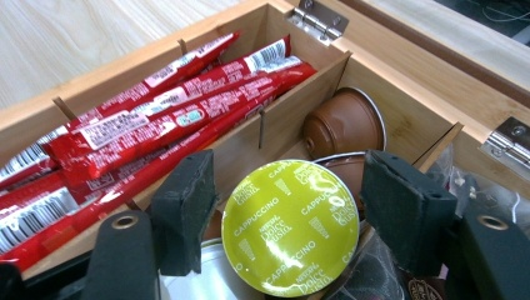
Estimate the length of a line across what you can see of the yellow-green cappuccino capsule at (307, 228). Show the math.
Actual size ≈ 4.9 cm
Opposite edges: (221, 228), (358, 228)
Apparent size = 358 - 221 = 137 px
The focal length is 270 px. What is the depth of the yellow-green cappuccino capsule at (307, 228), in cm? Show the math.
Distance from the camera = focal length · actual size / apparent size = 270 · 4.9 / 137 = 9.7 cm
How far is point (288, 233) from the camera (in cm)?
10.0
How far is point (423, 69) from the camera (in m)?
0.146
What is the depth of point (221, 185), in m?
0.150
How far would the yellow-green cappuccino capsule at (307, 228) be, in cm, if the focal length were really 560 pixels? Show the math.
Distance from the camera = focal length · actual size / apparent size = 560 · 4.9 / 137 = 20.0 cm
